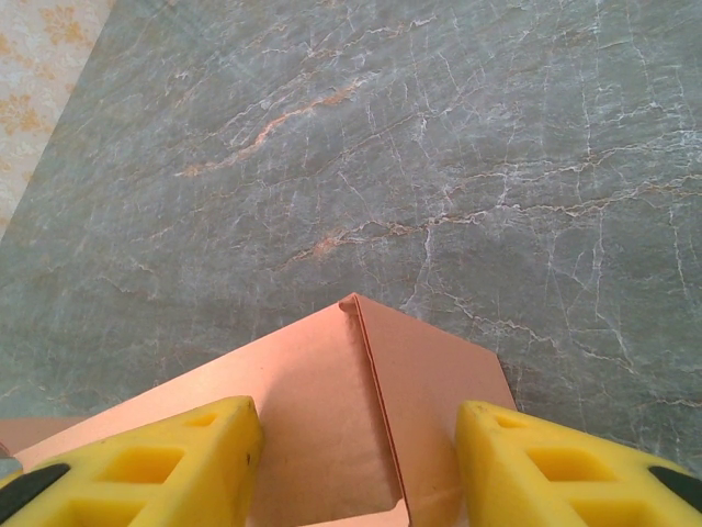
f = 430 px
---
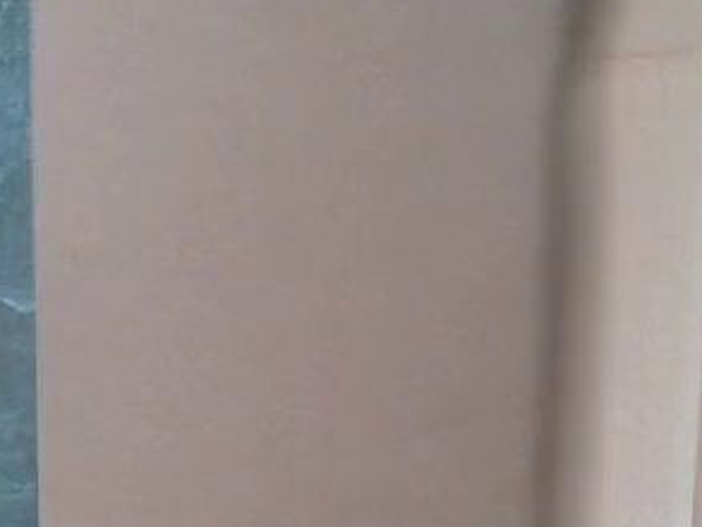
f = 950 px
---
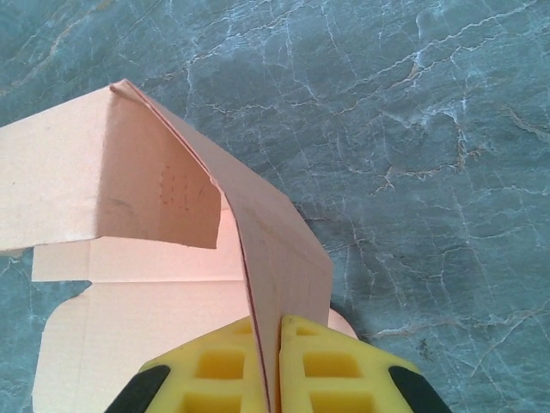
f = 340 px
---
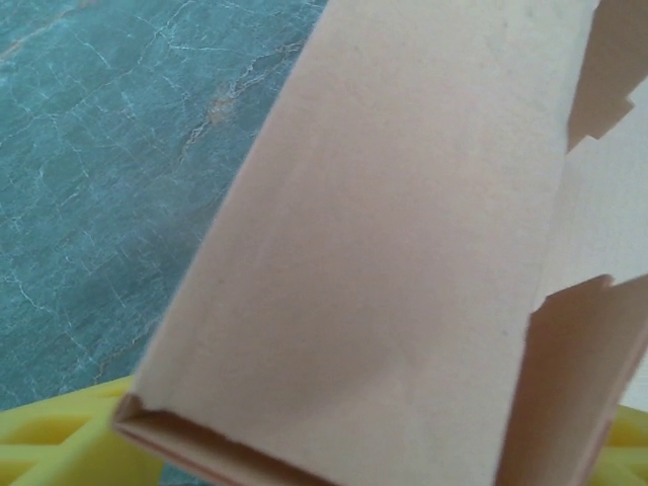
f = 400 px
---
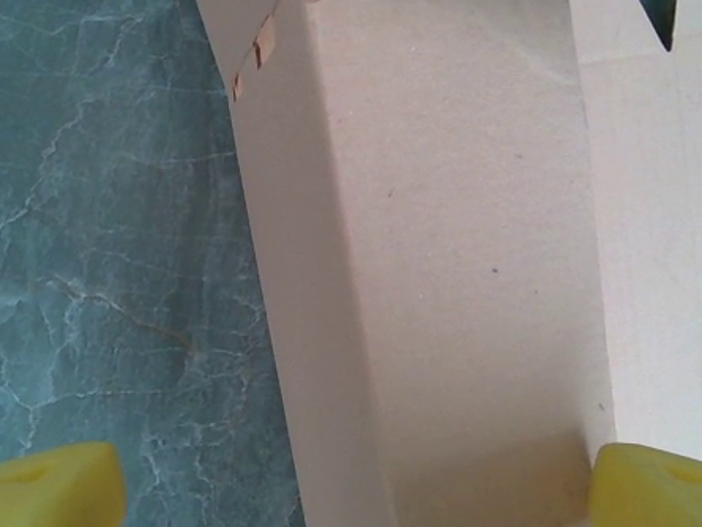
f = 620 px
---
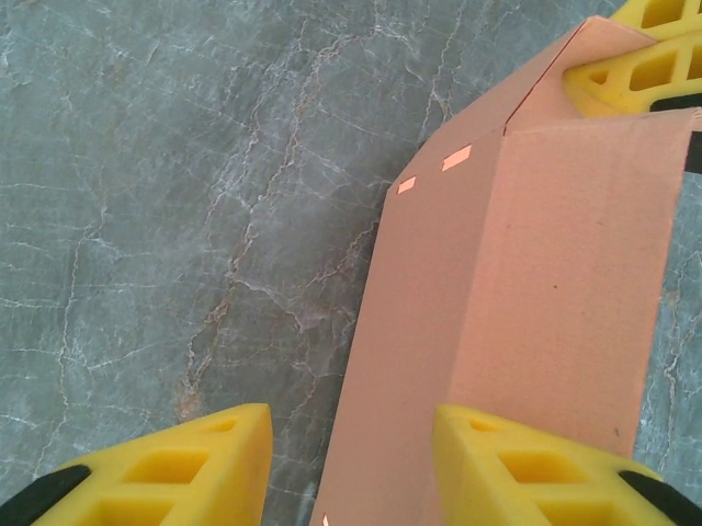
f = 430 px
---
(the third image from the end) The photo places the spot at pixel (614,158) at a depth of 0.160 m.
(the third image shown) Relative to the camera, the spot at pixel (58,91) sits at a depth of 0.274 m.
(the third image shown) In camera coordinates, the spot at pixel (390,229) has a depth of 0.152 m.
